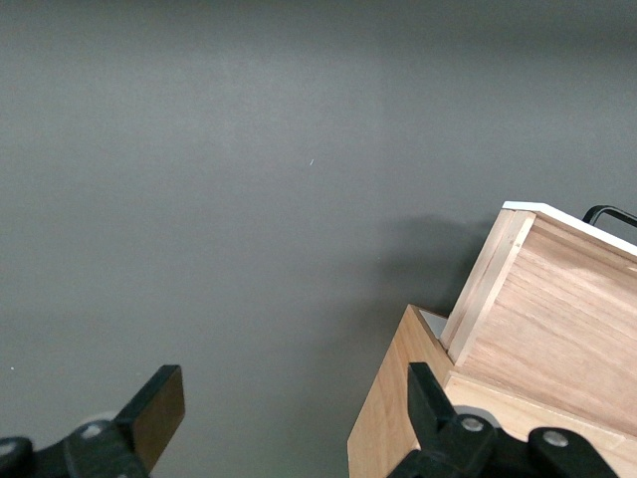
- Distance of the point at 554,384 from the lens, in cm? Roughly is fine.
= 47
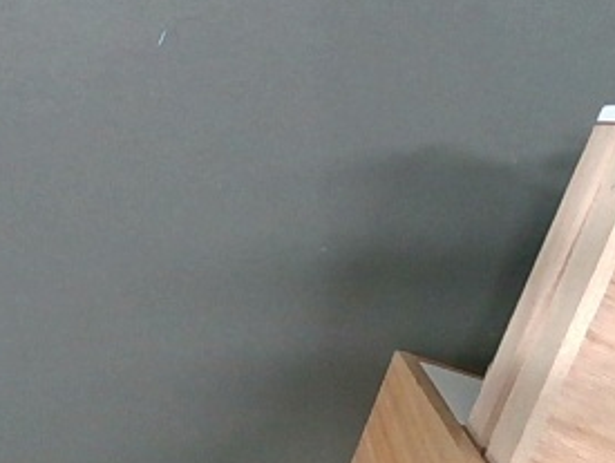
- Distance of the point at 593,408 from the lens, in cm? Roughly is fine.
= 48
